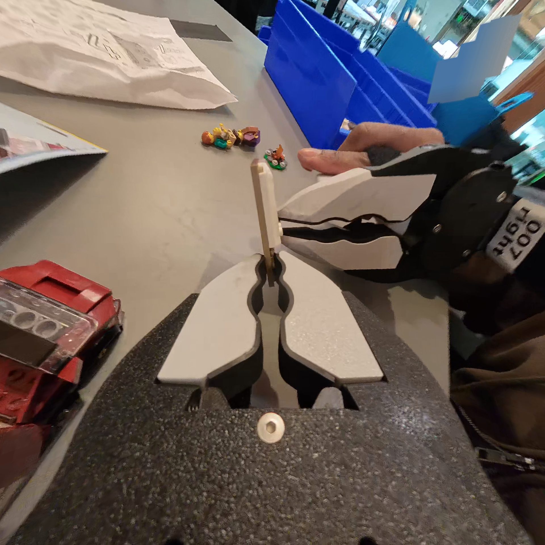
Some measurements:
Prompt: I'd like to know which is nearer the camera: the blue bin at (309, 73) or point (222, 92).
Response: point (222, 92)

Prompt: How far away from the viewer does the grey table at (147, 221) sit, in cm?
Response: about 18.2 centimetres

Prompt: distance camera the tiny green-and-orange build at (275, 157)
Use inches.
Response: about 11.6 inches

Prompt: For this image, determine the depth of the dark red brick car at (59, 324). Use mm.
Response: about 91 millimetres

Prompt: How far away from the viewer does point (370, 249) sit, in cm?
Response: about 15.2 centimetres

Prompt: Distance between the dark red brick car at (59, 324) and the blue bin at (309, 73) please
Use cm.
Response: about 43.3 centimetres

